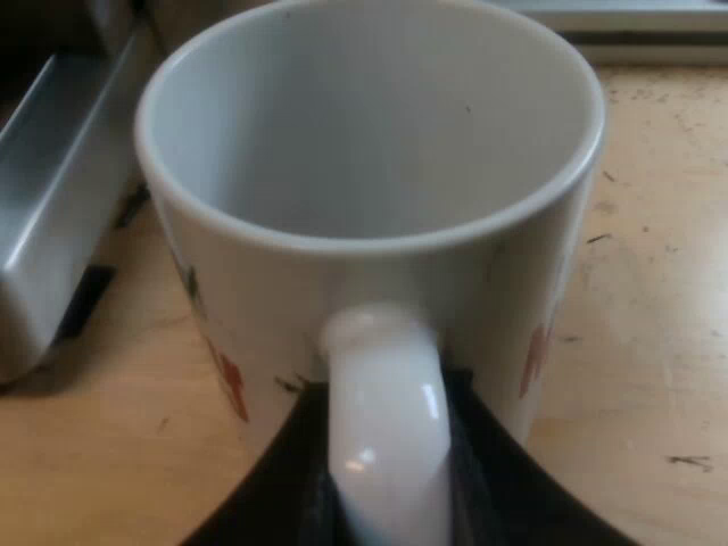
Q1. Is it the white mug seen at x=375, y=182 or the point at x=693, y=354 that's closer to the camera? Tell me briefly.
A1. Should be the white mug seen at x=375, y=182.

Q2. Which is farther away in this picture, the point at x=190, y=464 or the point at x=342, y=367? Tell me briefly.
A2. The point at x=190, y=464 is farther.

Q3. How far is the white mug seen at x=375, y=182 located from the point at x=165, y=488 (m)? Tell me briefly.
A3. 0.118 metres

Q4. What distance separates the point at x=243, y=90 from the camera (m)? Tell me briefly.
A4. The point at x=243, y=90 sits about 0.148 metres away.

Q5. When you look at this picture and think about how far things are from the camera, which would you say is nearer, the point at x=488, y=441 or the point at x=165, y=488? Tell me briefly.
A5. The point at x=488, y=441, by the look of it.

